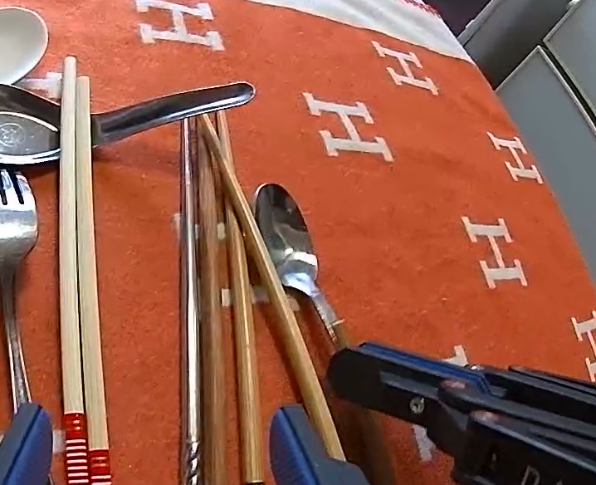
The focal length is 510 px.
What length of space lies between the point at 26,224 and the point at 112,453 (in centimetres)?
7.7

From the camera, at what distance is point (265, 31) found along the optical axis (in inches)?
11.43

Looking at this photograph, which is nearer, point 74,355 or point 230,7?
point 74,355

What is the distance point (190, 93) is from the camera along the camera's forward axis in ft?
0.63

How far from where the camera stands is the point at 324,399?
0.585 ft

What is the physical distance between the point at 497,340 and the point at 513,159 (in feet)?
0.57

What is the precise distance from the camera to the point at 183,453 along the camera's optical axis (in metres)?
0.15

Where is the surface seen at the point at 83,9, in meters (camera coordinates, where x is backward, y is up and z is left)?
(-0.231, 0.125, 0.103)

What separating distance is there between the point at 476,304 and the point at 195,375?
0.533 feet

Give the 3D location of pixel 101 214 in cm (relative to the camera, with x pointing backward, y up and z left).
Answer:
(-17.6, 1.1, 7.1)

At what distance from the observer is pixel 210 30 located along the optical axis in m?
0.27

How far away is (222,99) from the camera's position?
0.628 ft

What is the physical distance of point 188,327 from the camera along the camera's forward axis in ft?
0.55

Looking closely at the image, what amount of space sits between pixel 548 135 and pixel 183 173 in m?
0.68

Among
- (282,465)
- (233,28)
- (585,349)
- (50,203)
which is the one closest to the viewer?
(282,465)

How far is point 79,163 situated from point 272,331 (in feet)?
0.31

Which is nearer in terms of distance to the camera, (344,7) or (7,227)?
(7,227)

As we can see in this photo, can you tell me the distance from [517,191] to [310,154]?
0.18 m

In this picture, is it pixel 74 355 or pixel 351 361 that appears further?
pixel 351 361

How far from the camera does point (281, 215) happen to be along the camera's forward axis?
20.7 centimetres

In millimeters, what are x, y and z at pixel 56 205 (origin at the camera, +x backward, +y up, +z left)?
(-169, 15, 86)

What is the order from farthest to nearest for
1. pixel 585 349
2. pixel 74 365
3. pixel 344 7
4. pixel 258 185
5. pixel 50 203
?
pixel 344 7
pixel 585 349
pixel 258 185
pixel 50 203
pixel 74 365

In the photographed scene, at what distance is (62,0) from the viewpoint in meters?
0.23
